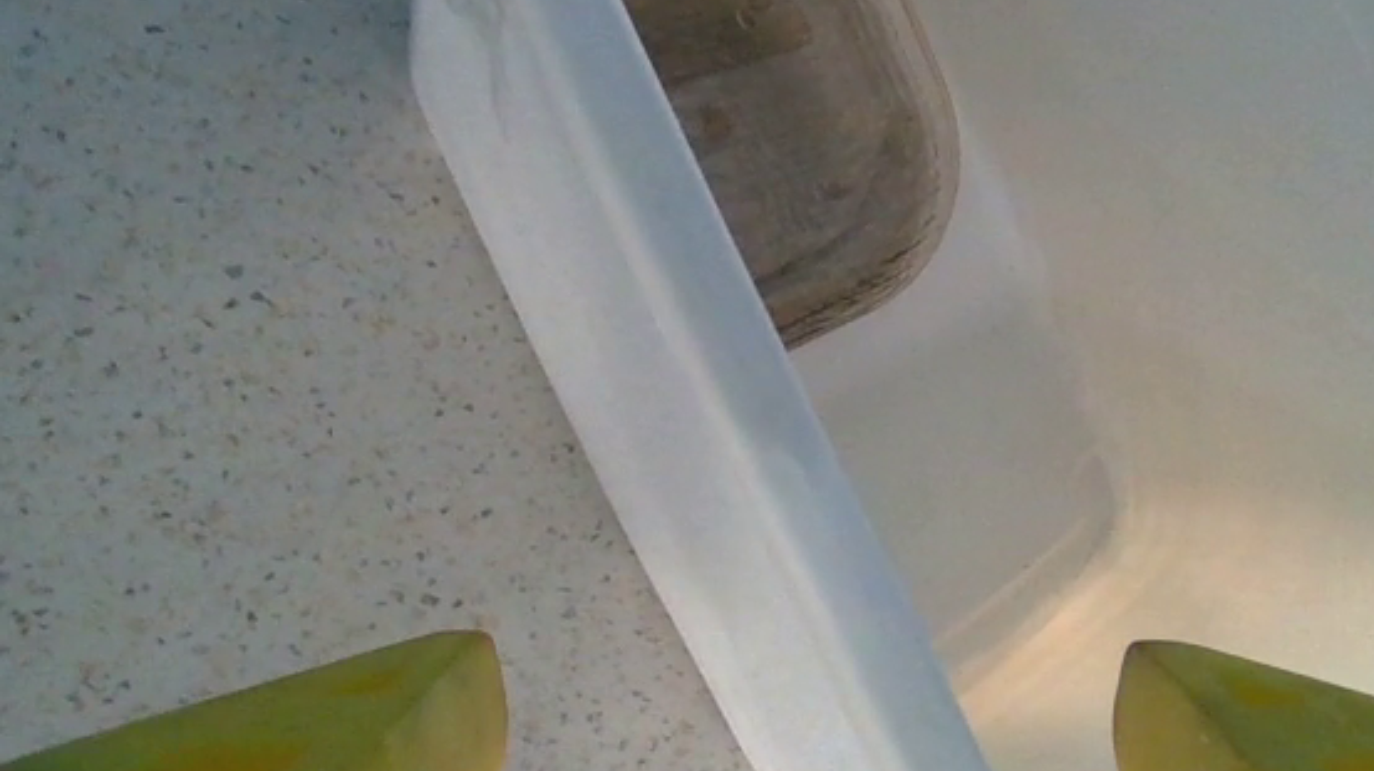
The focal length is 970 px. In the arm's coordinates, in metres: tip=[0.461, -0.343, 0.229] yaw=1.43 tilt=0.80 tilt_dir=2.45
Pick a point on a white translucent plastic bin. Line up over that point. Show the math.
White translucent plastic bin: pixel (1226, 375)
Spot straight below the gripper: (467, 576)
Error right in the picture: about 0.232 m
Error up in the picture: about 0.065 m
Picture right, in the arm's axes = (cos(yaw), sin(yaw)) = (cos(1.43), sin(1.43)) = (0.140, 0.990)
Picture up, in the arm's axes = (-sin(yaw), cos(yaw)) = (-0.990, 0.140)
Move = error right * picture right + error up * picture up = 0.232 * (0.140, 0.990) + 0.065 * (-0.990, 0.140) = (-0.032, 0.239) m
Target = tip + move = (0.461, -0.343) + (-0.032, 0.239) = (0.429, -0.104) m
Length of the move = sqrt((-0.032)^2 + 0.239^2) = 0.241 m
Lined up to begin with (within 0.02 m)? 0.241 >= 0.02, so no
